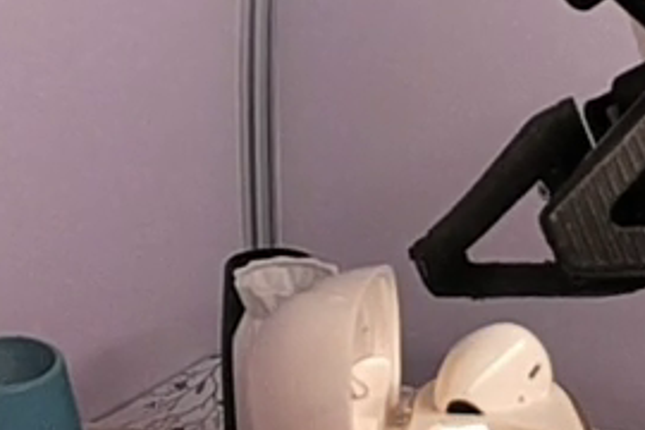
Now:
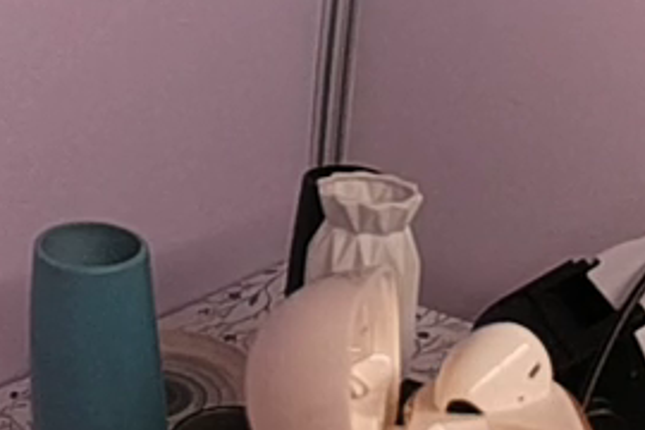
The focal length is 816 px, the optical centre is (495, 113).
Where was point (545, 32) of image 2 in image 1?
[466, 86]
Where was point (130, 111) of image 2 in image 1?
[49, 209]
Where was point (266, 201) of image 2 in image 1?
[203, 286]
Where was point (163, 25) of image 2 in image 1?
[74, 118]
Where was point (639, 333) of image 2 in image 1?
hidden
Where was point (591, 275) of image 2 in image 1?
moved
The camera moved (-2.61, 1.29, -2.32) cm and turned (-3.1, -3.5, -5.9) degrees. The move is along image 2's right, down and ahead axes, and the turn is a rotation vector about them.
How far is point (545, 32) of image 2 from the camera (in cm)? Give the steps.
Same point in image 1: (466, 86)
Lens distortion: small
Corrected for the turn = (466, 86) rotated by (3.1, 3.5, 5.9) degrees = (521, 41)
Parallax in x = 521 - 545 = -24 px
Pixels from centre = 521 - 495 = 26 px
Depth = (focal length × move right - pixels from centre × move ahead) / parallax = (816 × (-2.61) - 26 × (-2.32)) / (-24) = (-2129.76 - (-60.32)) / (-24) = -2069.44 / (-24) = 86.2 cm
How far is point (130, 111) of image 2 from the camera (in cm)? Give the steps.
Same point in image 1: (49, 209)
Lens distortion: too large to triangulate
Depth ≈ 69.4 cm
